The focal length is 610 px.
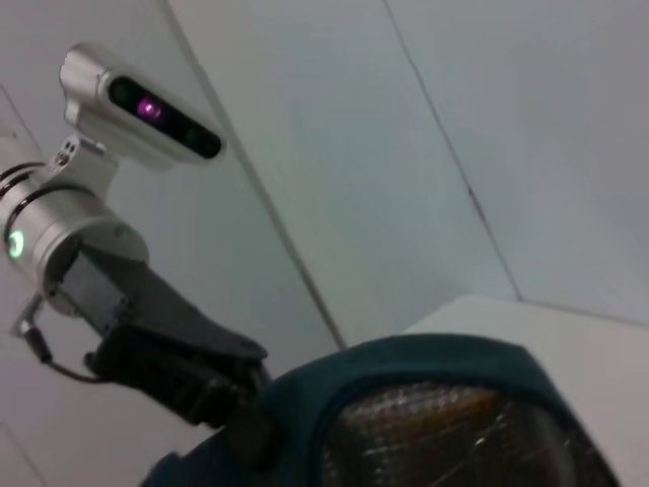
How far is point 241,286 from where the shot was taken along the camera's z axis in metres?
1.427

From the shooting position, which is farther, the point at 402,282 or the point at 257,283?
the point at 257,283

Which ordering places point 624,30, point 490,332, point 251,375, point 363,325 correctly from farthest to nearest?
point 363,325 > point 490,332 > point 624,30 > point 251,375

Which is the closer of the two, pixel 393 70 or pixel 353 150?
pixel 393 70

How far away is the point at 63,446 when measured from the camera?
4.487 ft

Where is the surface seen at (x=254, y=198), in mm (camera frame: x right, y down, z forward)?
(-177, -108, 1406)

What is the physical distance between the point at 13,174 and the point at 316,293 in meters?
1.190

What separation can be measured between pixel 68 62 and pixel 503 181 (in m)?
0.435

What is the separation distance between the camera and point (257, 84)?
105.9 cm

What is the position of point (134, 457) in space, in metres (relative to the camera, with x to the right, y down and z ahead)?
(-0.451, 0.485, 1.420)

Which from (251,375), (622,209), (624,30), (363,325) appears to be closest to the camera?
(251,375)

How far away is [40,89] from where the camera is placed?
4.058ft

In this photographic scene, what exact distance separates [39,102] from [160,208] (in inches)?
12.30

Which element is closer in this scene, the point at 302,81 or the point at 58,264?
the point at 58,264

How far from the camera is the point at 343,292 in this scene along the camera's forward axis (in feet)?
4.242

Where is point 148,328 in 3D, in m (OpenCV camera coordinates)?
(-0.071, 0.032, 0.241)

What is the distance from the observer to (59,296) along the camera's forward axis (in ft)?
0.950

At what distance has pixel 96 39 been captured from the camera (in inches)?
49.42

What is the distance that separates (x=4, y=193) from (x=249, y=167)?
3.588 feet

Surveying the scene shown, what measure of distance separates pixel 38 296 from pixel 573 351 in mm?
439

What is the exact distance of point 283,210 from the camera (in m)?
1.358

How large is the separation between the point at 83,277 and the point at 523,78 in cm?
38.6

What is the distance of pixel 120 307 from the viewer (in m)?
0.252
